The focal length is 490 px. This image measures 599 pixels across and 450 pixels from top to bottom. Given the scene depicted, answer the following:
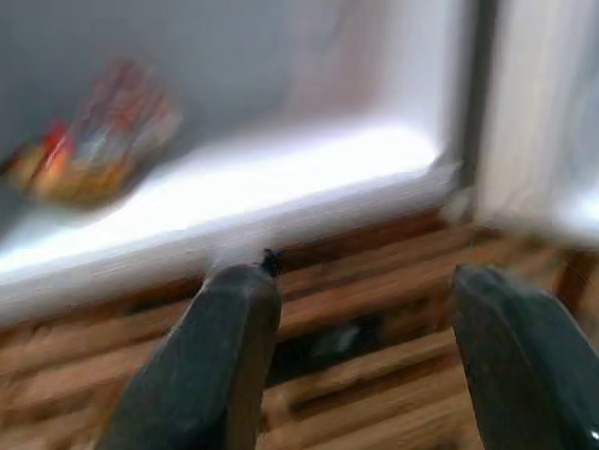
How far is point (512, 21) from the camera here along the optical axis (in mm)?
299

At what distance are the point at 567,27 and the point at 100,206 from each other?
33.0cm

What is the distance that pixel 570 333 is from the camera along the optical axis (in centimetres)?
6.6

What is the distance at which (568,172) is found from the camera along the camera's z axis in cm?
28.1

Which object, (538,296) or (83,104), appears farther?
(83,104)

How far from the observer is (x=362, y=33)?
1.556ft

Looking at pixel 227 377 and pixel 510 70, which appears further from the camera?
pixel 510 70

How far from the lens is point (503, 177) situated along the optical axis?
0.341m

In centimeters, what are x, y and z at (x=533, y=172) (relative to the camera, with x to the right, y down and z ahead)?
(13.9, -3.1, 28.4)

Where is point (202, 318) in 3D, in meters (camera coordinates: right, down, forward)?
(-0.014, 0.014, 0.072)

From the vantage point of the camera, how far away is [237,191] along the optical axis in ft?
1.293

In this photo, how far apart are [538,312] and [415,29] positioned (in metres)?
0.371

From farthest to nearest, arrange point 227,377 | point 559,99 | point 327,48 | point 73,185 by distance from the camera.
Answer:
point 327,48 → point 73,185 → point 559,99 → point 227,377

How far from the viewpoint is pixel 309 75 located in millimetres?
543

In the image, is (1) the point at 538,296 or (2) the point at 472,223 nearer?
(1) the point at 538,296

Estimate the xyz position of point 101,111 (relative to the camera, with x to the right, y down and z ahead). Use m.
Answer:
(-0.157, -0.090, 0.400)

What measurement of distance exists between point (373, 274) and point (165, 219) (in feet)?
0.603

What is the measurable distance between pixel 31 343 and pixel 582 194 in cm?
37.2

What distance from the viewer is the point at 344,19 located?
0.499 metres

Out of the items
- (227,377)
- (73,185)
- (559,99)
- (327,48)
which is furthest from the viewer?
(327,48)

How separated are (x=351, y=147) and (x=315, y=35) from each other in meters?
0.163

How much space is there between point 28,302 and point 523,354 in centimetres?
35.0

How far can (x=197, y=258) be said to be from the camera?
1.209 feet
